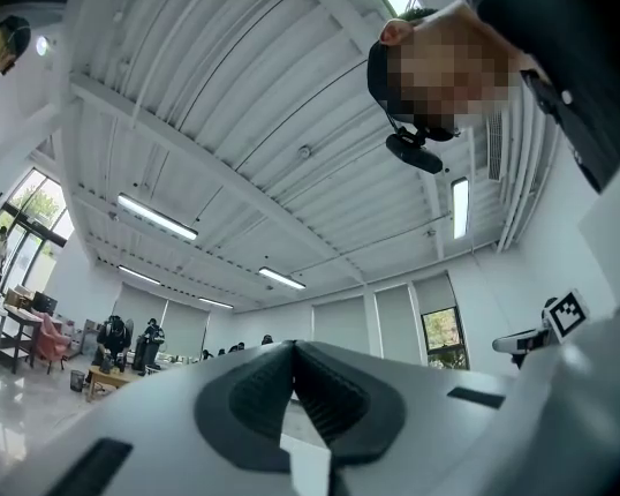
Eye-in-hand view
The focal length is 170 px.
**Which has the larger depth value, the spot at (356, 322) or the spot at (353, 225)?**
the spot at (356, 322)

**Estimate the true distance between the spot at (142, 178) and the spot at (324, 301).**
4.44 m

**Tell me how far into the scene the spot at (204, 104) sits, measured from the camera.**
1.08 m

**From where the camera is, is the spot at (184, 202) the more distant one compared to the spot at (131, 288)?**
no

**How far away does the spot at (142, 178) sit from the point where this was shot?**
1.52 m

